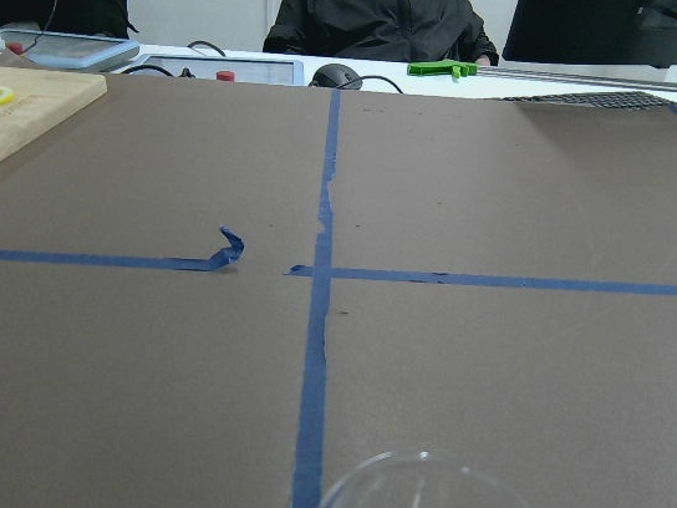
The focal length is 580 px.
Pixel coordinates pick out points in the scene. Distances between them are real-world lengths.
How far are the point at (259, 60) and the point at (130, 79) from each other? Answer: ~0.481 m
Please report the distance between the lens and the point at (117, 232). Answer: ~0.346 m
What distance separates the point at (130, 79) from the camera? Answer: ~0.635 m
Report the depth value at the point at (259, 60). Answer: ~1.077 m
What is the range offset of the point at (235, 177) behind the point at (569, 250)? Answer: ~0.067 m
